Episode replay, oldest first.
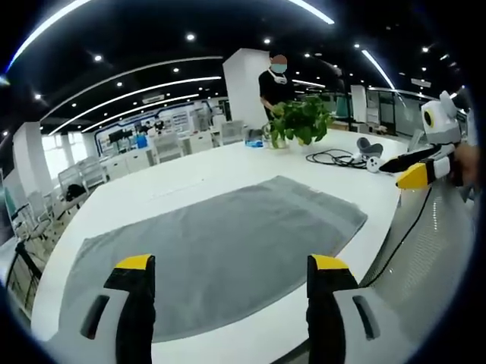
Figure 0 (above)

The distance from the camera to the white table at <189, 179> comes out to 27in.
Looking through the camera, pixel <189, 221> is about 15in away.
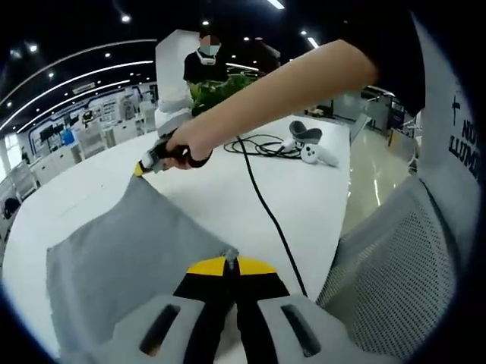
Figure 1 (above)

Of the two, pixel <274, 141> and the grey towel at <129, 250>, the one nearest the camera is the grey towel at <129, 250>.
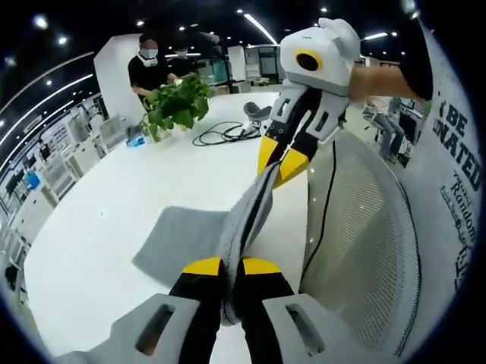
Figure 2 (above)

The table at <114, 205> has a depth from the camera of 17in.
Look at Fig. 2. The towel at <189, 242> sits 12in from the camera.
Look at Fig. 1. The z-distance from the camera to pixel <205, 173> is 18in.
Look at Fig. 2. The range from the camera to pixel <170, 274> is 10in.
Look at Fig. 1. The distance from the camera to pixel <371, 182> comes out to 76in.
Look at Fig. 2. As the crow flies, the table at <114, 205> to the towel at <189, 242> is 14in.
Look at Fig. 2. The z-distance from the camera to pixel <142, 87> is 43in.
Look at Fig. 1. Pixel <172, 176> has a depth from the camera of 17in.
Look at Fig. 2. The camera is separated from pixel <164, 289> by 9in.
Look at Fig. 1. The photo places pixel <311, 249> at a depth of 9in.
